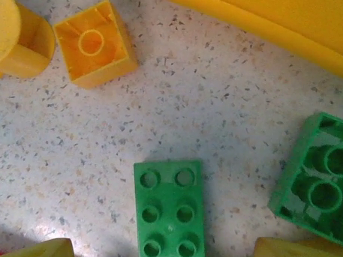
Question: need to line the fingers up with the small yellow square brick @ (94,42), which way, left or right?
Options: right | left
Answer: left

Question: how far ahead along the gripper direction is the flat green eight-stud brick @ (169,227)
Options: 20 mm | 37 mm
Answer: 37 mm

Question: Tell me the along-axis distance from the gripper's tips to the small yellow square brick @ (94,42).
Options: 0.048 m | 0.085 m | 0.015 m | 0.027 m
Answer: 0.085 m

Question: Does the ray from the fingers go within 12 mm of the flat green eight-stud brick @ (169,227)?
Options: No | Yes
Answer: No

